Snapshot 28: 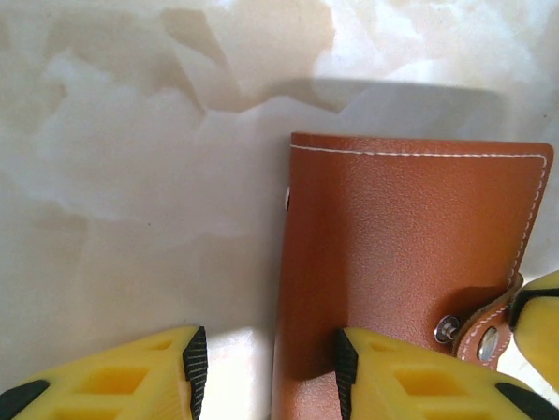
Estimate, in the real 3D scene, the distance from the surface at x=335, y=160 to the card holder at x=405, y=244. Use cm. It comes to 2.9 cm.
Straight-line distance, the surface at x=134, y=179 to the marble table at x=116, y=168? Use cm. Around 0.4 cm, point to point.
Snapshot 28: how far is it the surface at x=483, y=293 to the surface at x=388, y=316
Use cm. I get 3.0 cm.
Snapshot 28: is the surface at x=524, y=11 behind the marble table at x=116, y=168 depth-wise yes
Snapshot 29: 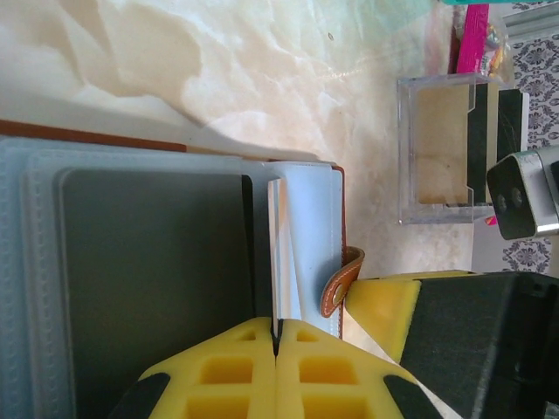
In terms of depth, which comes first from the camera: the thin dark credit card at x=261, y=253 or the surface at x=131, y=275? That would be the surface at x=131, y=275.
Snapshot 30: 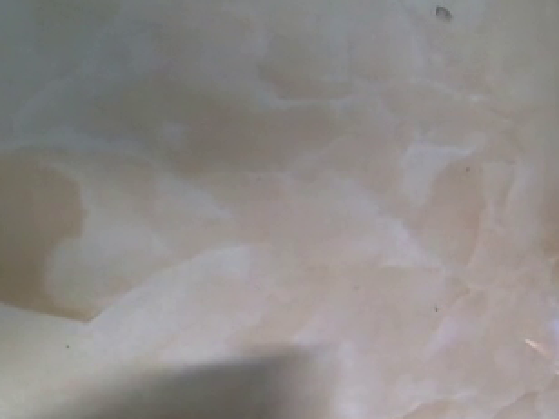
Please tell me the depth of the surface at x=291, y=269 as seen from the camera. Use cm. Looks like 14.6 cm.
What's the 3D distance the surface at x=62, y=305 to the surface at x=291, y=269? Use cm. I'd say 4.6 cm.
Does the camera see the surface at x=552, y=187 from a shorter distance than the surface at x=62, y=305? no
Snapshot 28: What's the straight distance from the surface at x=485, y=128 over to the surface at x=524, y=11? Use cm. About 3.6 cm apart.
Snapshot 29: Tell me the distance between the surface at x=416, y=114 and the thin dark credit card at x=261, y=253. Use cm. Close to 19.4 cm.
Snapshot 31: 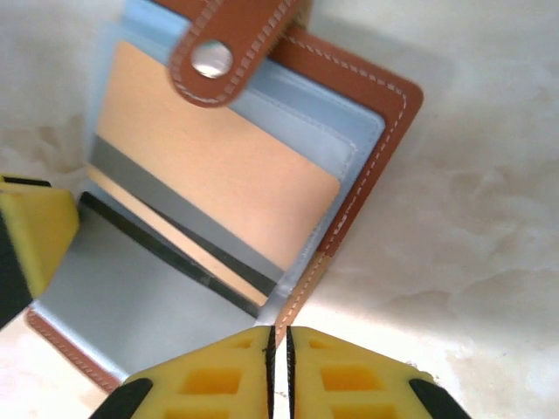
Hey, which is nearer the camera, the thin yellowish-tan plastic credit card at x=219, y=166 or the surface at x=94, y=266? That would be the thin yellowish-tan plastic credit card at x=219, y=166.
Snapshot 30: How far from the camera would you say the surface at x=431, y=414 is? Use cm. 17.6 cm from the camera.
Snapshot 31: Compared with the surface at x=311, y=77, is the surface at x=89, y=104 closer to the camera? no
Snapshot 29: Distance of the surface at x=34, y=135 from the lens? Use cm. Its depth is about 7.0 cm.
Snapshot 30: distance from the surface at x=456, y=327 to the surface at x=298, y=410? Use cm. Straight line: 4.9 cm.
